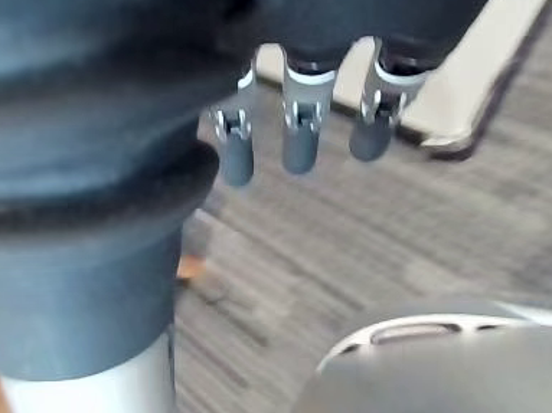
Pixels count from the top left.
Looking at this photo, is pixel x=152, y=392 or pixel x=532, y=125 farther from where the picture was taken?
pixel x=532, y=125
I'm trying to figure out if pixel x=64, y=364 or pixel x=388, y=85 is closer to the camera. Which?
pixel x=64, y=364
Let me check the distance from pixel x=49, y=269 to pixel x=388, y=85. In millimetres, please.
around 113 mm
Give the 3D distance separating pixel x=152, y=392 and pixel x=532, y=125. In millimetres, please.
around 544 mm
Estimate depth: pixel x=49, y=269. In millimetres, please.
around 58 mm
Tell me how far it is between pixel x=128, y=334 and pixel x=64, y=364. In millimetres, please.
around 11 mm
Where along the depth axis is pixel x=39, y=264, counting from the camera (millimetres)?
around 57 mm
